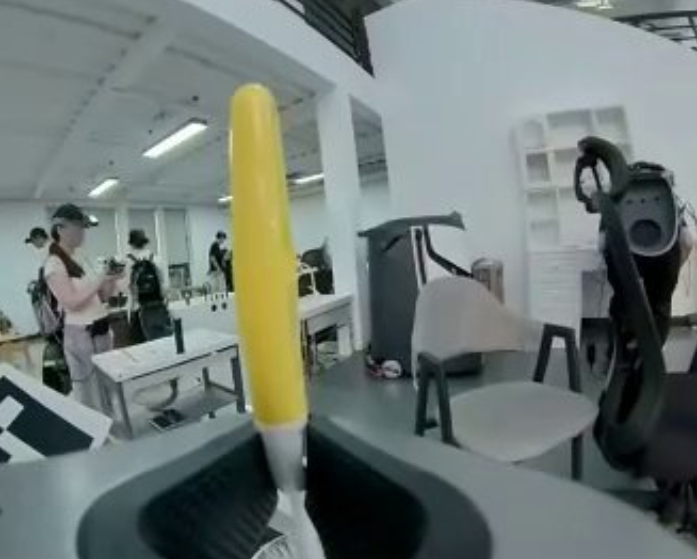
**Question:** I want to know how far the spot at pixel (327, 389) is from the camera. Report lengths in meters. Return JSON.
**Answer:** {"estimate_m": 2.12}

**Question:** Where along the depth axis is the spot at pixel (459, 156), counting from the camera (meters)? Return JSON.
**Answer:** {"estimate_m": 2.89}

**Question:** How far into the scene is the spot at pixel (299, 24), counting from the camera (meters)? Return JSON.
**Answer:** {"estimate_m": 2.16}

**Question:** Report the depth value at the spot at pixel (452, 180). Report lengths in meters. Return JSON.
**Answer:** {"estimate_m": 2.96}

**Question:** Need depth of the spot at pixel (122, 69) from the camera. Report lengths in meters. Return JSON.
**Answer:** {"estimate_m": 1.82}

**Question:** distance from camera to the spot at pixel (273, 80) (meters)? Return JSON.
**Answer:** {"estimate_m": 2.71}

